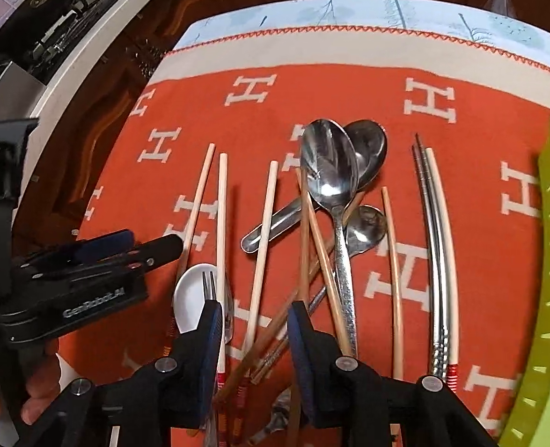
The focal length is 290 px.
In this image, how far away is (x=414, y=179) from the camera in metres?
0.189

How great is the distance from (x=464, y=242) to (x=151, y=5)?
656 mm

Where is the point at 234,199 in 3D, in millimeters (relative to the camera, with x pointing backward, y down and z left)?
(-232, -20, 32)

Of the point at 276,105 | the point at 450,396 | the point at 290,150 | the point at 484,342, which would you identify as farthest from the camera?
the point at 276,105

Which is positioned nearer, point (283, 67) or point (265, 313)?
point (265, 313)

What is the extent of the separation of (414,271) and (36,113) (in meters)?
0.504

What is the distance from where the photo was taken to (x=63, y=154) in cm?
36.0

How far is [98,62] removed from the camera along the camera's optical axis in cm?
36.9

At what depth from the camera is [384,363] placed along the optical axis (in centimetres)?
15.5

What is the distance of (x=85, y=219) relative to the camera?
0.299m

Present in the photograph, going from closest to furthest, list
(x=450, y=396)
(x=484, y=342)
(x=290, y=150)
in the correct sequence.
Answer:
1. (x=450, y=396)
2. (x=484, y=342)
3. (x=290, y=150)

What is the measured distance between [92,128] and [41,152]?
113 millimetres

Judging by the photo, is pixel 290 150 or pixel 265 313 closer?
pixel 265 313

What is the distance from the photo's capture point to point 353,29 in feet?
0.868

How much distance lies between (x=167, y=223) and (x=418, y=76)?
269 millimetres

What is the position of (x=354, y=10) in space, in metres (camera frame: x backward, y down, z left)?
(-0.287, -0.277, -0.108)

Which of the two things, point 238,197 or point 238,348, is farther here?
point 238,197

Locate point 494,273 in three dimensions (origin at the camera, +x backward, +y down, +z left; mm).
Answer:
(-149, 30, -148)

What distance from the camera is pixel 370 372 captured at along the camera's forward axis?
73mm

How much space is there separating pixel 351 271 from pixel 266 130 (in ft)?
0.463

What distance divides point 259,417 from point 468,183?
8.72 inches

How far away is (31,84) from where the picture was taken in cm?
29.8

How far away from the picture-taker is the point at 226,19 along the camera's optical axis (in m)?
0.371
